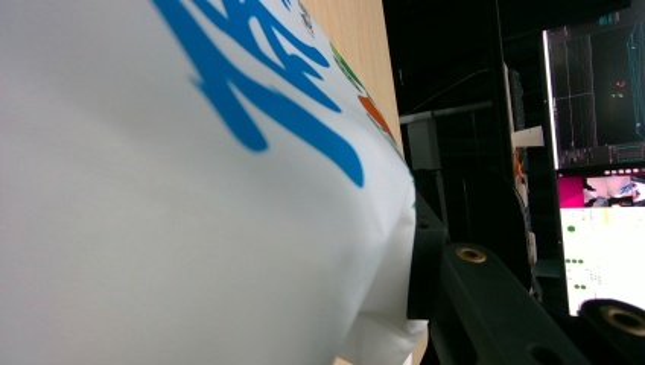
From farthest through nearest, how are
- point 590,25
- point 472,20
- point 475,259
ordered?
point 472,20 → point 590,25 → point 475,259

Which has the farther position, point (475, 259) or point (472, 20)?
point (472, 20)

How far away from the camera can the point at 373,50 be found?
0.46 meters

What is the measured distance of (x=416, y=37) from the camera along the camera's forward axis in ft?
5.46

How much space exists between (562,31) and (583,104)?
0.954ft

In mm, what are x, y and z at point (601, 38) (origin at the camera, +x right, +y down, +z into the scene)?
(1027, -527, 1207)

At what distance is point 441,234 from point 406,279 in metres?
0.01

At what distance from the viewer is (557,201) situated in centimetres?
134.3

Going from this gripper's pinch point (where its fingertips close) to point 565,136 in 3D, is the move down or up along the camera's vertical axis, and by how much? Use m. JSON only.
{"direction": "up", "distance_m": 0.190}

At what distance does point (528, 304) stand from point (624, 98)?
1.61 m

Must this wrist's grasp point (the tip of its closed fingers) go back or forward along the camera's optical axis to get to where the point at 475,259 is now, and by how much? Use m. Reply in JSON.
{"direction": "back", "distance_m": 0.036}

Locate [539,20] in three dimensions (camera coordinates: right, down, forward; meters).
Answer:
(0.837, -0.624, 1.265)

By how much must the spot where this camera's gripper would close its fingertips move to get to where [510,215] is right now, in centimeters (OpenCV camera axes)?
(55.8, 9.3, 87.8)

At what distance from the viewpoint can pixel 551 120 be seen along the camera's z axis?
131.1 cm

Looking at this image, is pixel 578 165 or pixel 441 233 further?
pixel 578 165

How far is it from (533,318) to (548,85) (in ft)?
5.13

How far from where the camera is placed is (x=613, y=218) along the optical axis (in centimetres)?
126.1

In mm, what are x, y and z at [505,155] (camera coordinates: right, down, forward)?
(593, -85, 1063)

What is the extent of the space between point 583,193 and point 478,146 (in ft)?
1.49

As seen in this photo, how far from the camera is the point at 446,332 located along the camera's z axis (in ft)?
0.25

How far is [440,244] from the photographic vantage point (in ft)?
0.28

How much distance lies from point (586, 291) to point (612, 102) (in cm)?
74.3

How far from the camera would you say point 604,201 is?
126.8 cm

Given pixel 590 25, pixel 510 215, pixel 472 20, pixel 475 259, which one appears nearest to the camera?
pixel 475 259

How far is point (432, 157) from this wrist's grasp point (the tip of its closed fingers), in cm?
161.2

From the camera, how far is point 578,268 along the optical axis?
1326 millimetres

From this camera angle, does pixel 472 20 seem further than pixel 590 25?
Yes
